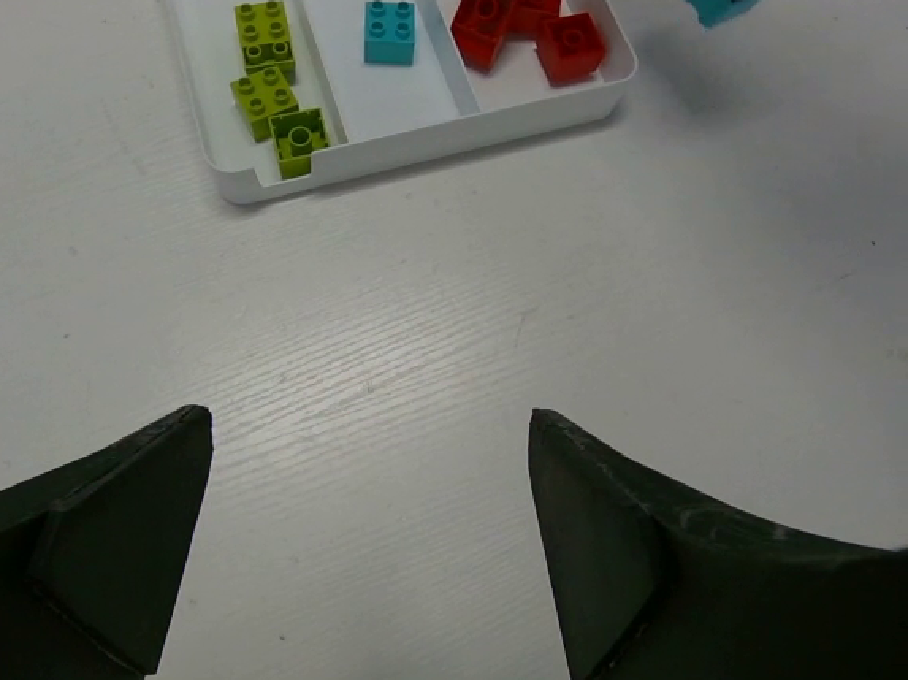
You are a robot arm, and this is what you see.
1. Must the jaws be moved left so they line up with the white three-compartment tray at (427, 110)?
No
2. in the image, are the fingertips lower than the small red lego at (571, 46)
Yes
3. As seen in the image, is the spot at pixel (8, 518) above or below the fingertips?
Below
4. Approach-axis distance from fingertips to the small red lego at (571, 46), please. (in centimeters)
31.4 centimeters
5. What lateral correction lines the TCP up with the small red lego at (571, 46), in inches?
Right 4.6 inches
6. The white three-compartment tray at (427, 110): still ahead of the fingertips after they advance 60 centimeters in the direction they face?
No
